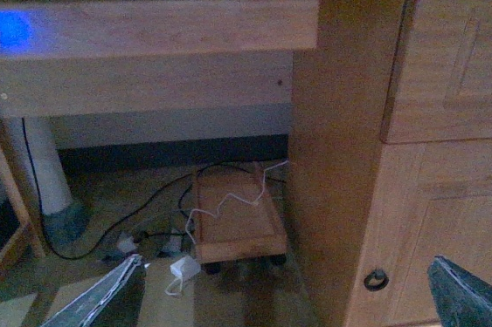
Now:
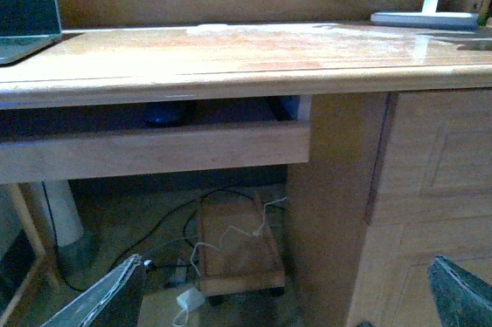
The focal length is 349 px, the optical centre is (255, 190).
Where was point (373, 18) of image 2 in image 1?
hidden
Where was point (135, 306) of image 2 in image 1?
on the gripper
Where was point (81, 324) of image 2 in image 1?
on the gripper
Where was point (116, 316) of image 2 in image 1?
on the gripper
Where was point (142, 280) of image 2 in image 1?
on the gripper
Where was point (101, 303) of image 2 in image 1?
on the gripper
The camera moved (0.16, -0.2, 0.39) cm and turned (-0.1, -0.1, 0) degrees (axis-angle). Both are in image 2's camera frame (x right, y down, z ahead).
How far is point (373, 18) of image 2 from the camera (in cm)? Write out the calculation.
In image 1: hidden, so can't triangulate
Estimated depth ~ 76.4 cm
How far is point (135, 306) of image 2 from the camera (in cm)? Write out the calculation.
In image 1: it moves with the camera, so can't triangulate
Estimated depth ~ 9.3 cm
